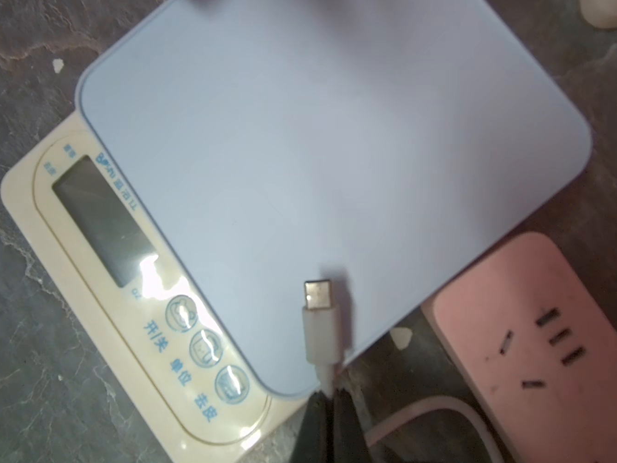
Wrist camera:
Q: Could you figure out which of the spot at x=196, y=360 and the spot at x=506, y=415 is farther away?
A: the spot at x=196, y=360
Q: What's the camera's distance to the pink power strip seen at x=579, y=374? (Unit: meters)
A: 0.090 meters
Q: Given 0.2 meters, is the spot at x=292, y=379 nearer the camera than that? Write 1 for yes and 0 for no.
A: 1
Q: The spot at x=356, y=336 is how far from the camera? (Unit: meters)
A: 0.093 meters
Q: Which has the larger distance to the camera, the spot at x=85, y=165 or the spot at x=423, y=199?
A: the spot at x=85, y=165
